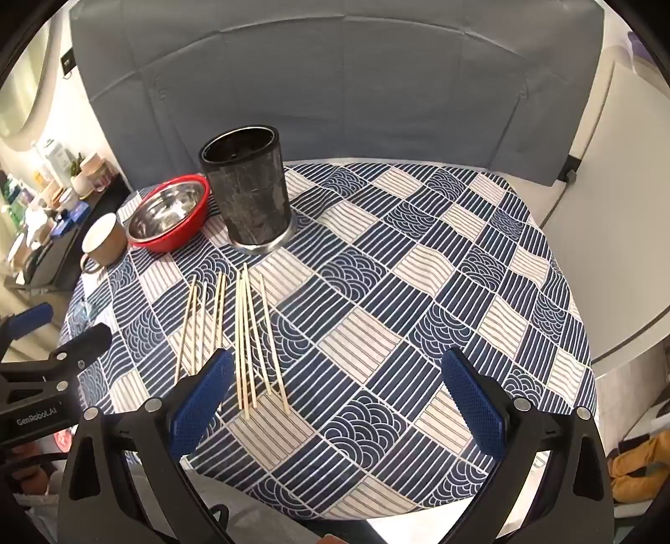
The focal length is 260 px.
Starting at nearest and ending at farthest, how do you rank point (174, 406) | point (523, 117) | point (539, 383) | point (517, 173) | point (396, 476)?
point (174, 406) < point (396, 476) < point (539, 383) < point (523, 117) < point (517, 173)

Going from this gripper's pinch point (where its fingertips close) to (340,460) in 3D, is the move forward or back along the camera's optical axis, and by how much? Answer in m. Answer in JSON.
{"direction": "forward", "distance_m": 0.095}

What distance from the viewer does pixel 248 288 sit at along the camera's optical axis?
13.42 inches

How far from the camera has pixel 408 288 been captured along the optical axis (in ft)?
1.12

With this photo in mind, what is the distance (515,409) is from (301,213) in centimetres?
41.2

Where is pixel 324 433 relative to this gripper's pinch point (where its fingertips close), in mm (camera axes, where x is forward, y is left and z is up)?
(113, 11, -131)

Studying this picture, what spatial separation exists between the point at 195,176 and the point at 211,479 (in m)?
0.48

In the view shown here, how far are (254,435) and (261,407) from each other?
0.114 ft

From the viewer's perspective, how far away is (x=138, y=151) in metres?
0.42

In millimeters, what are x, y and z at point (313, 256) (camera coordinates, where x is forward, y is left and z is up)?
(373, 29, 32)

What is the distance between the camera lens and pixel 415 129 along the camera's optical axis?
438 mm

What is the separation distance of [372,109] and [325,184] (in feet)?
0.58

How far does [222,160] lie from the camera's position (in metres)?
0.31

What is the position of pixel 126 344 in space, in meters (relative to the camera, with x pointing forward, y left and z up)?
(0.290, 0.319, -0.102)

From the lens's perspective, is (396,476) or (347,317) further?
(347,317)

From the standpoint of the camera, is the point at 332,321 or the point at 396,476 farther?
the point at 332,321

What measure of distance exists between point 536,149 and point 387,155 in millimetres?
384

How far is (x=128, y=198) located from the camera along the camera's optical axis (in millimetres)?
499

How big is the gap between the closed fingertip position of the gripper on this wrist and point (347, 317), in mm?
191

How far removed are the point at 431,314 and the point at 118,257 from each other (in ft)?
1.84

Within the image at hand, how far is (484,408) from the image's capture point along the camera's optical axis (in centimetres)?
6.8

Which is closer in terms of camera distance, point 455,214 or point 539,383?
point 539,383

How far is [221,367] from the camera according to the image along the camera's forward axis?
0.10 m

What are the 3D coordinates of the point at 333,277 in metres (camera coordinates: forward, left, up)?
(0.352, 0.000, 0.001)

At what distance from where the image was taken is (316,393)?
26.6cm

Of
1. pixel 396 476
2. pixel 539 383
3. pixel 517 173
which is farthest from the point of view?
pixel 517 173

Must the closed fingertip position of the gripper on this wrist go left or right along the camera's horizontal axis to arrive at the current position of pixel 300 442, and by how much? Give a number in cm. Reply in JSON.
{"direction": "left", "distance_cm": 3.7}
